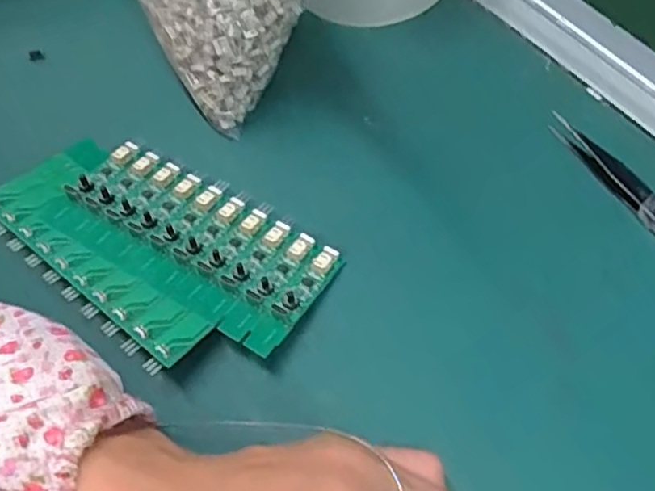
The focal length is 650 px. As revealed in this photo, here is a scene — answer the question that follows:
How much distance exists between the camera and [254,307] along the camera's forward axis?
289mm

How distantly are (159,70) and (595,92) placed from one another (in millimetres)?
273

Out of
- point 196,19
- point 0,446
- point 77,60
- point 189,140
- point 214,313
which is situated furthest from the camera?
point 189,140

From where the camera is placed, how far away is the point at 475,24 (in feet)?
1.248

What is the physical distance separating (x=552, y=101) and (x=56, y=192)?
263 millimetres

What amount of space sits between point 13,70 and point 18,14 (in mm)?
35

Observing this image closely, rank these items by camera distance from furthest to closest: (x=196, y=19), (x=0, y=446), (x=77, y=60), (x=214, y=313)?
(x=77, y=60) → (x=196, y=19) → (x=214, y=313) → (x=0, y=446)

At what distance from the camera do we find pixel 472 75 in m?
0.373

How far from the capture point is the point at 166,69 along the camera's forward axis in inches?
16.98

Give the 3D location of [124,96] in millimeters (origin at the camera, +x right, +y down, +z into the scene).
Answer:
(-139, -103, 453)

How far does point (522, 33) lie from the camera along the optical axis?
37.6cm

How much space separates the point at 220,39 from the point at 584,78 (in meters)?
0.200

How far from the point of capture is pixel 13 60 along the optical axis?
42.0 centimetres

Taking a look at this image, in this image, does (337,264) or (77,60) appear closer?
(337,264)

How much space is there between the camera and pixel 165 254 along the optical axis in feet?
1.003

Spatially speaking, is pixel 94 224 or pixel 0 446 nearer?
pixel 0 446

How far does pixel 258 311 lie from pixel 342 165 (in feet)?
0.491

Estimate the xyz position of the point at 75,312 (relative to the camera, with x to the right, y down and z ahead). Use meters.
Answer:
(-0.113, 0.030, 0.298)

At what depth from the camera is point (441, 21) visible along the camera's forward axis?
0.381m

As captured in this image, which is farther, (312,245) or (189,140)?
(189,140)

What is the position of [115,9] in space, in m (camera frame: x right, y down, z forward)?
(-0.130, -0.145, 0.405)

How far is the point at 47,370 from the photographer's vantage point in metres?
0.249

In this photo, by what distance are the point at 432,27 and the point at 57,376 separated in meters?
0.274
